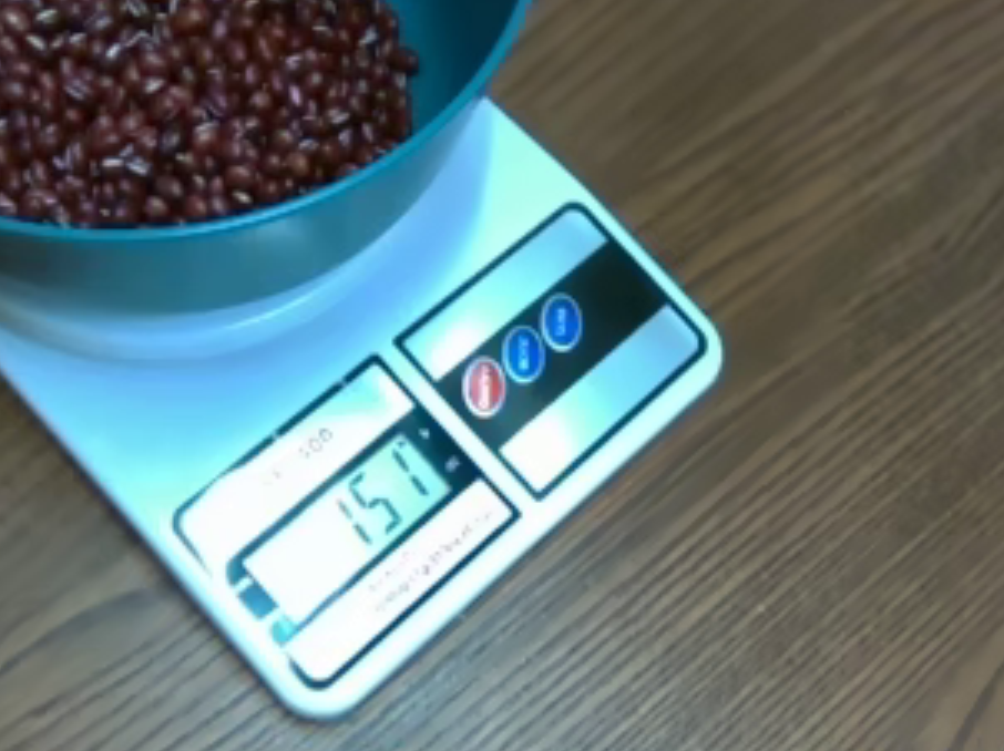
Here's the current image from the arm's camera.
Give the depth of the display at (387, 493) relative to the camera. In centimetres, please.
Relative to the camera, the display at (387, 493) sits at a depth of 26.9 cm.

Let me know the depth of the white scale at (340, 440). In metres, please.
The camera sees the white scale at (340, 440) at a depth of 0.270 m.

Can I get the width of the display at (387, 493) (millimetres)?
The display at (387, 493) measures 20 mm across.

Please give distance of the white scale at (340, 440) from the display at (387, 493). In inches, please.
From the white scale at (340, 440) to the display at (387, 493) it is 0.7 in.

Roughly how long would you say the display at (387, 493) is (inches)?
The span of the display at (387, 493) along its longest direction is 2.0 in.

